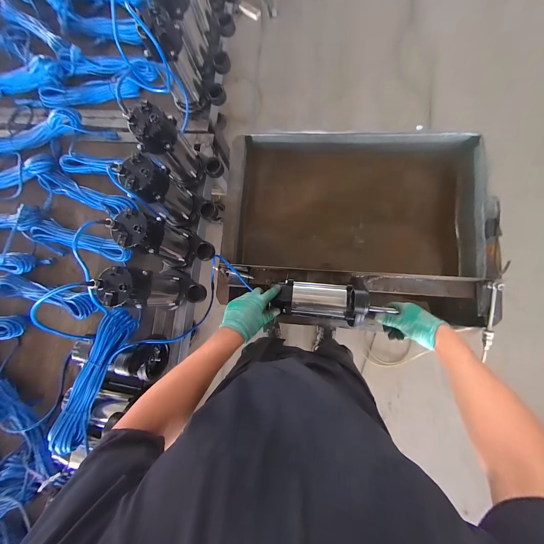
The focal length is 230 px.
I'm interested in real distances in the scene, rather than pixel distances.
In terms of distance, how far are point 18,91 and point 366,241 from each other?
4.374 ft

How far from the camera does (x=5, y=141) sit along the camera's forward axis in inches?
31.77

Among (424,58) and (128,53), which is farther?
(424,58)

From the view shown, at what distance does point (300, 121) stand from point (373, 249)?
131.5 cm

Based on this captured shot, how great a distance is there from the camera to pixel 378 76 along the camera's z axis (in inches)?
63.31

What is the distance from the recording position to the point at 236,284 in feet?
2.288

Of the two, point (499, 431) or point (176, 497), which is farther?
point (499, 431)

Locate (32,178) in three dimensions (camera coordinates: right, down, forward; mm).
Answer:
(-806, -316, 783)

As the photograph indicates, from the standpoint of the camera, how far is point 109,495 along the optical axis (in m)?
0.234

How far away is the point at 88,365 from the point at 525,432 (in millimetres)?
815

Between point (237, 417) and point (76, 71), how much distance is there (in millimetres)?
1184

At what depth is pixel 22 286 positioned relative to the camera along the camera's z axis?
28.45 inches

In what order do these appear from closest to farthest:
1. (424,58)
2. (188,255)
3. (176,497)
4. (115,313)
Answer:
(176,497) → (115,313) → (188,255) → (424,58)

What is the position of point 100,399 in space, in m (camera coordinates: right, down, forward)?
(-0.451, 0.335, 0.612)

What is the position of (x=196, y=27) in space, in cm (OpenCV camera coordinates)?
(-21.6, -69.9, 66.3)

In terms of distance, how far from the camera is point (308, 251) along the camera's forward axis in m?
0.859

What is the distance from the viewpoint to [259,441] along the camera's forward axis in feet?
0.783

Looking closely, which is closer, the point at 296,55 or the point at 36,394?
the point at 36,394

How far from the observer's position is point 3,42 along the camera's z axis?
0.829 m

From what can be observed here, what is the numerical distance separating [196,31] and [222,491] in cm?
100.9

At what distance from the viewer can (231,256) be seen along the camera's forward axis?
0.725 m

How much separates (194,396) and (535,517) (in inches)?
18.05

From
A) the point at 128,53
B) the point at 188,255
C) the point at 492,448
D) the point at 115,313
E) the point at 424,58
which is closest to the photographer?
the point at 492,448
